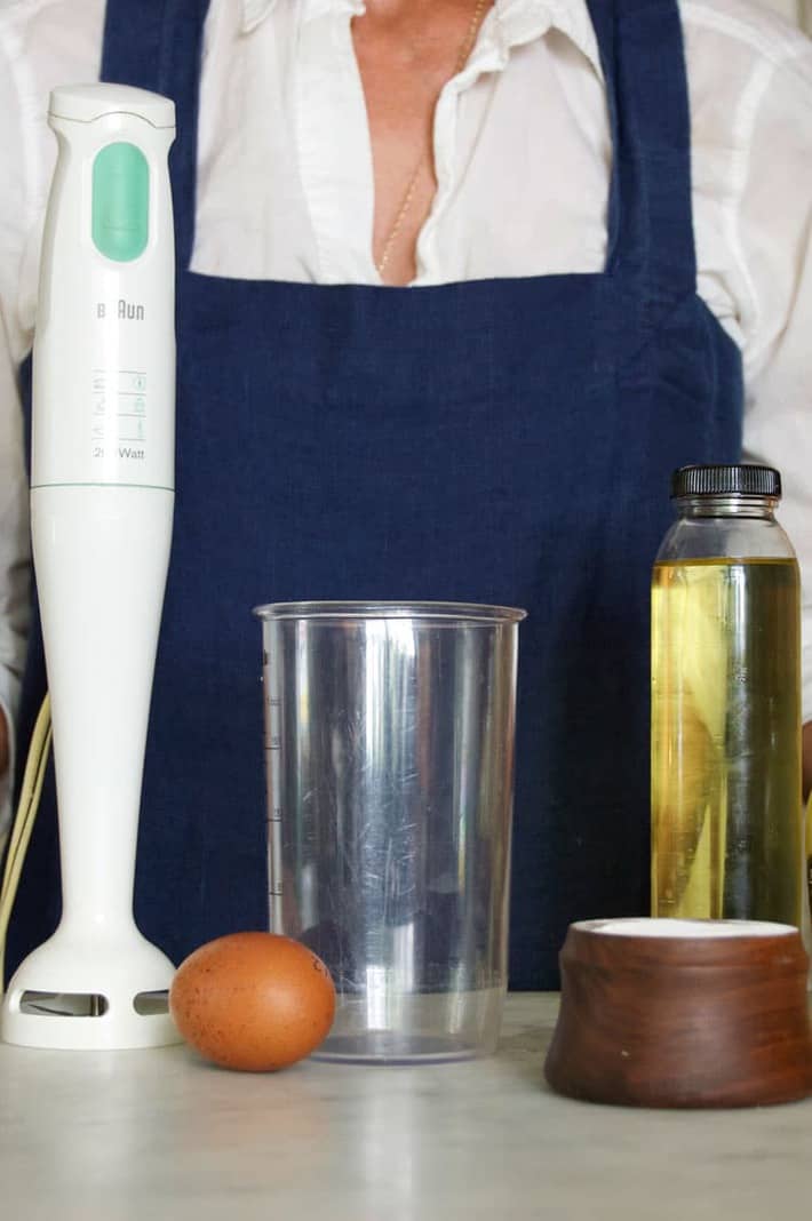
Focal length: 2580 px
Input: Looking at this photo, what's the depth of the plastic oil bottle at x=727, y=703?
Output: 949 millimeters
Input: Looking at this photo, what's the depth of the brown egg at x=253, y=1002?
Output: 858 millimeters
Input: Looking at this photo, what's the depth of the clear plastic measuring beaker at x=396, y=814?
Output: 887 millimeters
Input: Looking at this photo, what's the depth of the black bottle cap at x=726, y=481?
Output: 957 millimeters
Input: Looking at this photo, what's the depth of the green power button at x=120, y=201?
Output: 945 millimeters
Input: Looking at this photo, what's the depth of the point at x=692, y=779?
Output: 951 millimeters
